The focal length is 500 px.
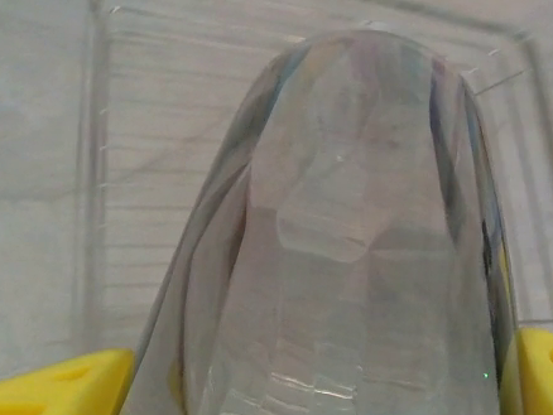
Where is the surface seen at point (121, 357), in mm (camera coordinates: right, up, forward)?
(-27, -26, 88)

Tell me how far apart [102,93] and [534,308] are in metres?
0.483

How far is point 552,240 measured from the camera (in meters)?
0.562

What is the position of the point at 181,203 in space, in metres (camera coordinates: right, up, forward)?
(-0.078, 0.004, 0.414)

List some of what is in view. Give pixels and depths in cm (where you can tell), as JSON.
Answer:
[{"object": "rack", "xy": [105, 131], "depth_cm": 40.4}, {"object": "grey cup", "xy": [345, 283]}]

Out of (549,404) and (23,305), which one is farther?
(23,305)

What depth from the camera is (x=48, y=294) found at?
1.191ft

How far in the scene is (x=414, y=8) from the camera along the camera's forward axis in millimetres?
570

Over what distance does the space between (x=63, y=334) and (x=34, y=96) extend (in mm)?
184

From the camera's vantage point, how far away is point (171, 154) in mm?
420

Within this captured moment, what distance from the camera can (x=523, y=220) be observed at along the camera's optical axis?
0.552 meters

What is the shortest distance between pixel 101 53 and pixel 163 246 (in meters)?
0.172

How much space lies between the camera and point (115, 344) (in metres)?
0.371

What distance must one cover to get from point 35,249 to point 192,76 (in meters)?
0.194

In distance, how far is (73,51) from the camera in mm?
410

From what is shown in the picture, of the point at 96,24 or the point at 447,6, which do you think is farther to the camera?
the point at 447,6

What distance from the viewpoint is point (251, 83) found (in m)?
0.464

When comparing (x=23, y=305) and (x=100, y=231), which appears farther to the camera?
(x=100, y=231)
